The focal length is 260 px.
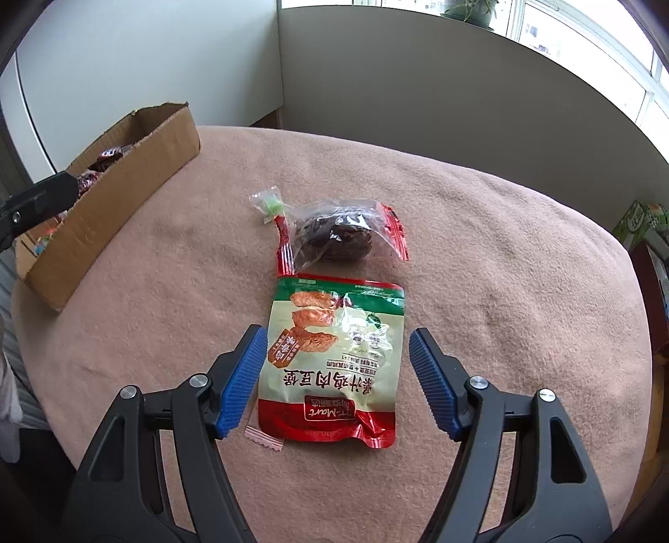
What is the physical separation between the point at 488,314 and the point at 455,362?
81 mm

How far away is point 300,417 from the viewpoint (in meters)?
0.110

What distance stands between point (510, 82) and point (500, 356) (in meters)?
0.592

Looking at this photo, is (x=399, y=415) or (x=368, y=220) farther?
(x=368, y=220)

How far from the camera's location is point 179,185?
0.224 metres

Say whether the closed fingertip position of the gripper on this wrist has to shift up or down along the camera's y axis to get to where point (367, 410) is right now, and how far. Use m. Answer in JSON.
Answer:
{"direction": "down", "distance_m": 0.035}

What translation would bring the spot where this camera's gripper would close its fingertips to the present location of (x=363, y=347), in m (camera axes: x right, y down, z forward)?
(0.013, 0.007, 0.000)

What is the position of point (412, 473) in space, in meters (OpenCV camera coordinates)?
(0.040, 0.109, 0.097)

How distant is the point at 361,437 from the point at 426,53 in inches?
26.05

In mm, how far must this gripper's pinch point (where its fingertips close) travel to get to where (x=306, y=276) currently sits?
46

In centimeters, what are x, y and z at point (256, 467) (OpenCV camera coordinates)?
(-4.1, 10.7, 9.9)

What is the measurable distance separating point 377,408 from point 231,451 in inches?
3.28

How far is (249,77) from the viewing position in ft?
1.601

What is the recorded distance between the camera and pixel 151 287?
160 millimetres

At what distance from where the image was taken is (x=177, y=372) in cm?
12.6

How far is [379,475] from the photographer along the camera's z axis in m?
0.097

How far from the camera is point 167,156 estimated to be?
0.213 m

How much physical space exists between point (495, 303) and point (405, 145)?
589 millimetres

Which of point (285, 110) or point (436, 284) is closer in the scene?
point (436, 284)

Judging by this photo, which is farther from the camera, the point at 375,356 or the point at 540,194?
the point at 540,194

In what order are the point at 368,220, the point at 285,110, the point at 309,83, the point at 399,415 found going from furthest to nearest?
the point at 285,110
the point at 309,83
the point at 368,220
the point at 399,415

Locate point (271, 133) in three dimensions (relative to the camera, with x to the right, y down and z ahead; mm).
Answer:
(-76, -155, 272)

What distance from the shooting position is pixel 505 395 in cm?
6.6

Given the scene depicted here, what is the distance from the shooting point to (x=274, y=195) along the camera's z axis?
0.649 feet

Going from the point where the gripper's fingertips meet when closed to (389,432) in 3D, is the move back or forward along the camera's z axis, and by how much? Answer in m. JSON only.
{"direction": "back", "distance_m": 0.023}

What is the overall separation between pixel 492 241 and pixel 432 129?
1.662 ft

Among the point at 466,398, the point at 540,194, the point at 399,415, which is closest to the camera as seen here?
the point at 466,398
